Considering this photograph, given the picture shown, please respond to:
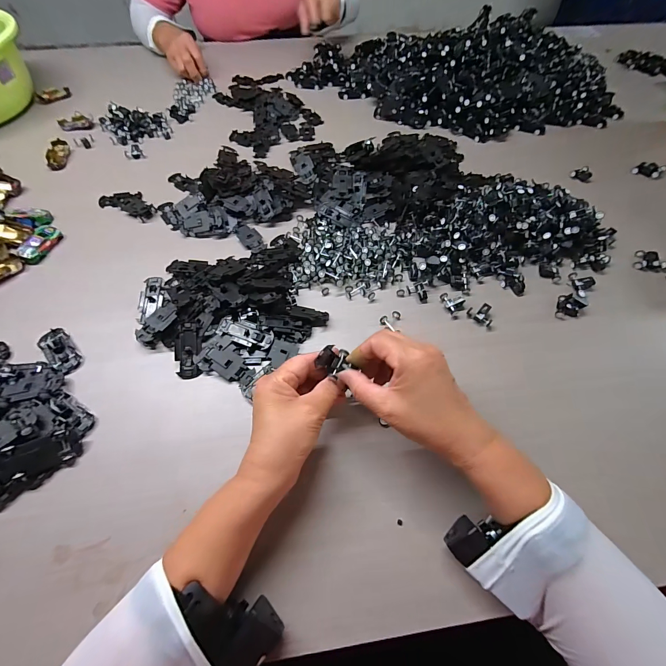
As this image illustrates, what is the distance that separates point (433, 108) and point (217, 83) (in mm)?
477

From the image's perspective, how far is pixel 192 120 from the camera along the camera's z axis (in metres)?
0.647

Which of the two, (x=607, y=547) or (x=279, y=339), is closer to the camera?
(x=607, y=547)

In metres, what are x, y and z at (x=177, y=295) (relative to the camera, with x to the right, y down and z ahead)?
(-0.197, -0.048, 0.410)

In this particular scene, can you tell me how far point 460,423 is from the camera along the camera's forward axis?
253 millimetres

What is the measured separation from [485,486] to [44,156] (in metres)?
0.835

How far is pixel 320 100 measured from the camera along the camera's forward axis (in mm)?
696

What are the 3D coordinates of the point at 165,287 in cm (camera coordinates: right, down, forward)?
(-22.0, -6.0, 42.3)

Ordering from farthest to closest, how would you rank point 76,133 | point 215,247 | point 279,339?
1. point 76,133
2. point 215,247
3. point 279,339

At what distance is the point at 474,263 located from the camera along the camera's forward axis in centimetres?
45.3

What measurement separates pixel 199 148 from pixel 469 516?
2.263 feet

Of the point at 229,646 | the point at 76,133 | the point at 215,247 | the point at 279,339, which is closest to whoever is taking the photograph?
the point at 229,646

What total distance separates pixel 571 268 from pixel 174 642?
22.87 inches

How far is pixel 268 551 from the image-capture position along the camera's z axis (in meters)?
0.288

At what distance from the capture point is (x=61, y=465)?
12.69 inches

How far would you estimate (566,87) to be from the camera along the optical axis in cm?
64.5

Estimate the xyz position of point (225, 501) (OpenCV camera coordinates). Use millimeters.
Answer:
(-82, 128, 246)

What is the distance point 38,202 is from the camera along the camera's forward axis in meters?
0.521

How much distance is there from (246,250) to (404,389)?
320 mm

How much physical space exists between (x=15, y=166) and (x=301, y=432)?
0.718 meters

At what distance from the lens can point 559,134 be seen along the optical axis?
634 millimetres

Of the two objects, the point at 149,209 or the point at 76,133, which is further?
the point at 76,133

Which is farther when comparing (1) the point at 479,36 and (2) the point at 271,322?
(1) the point at 479,36
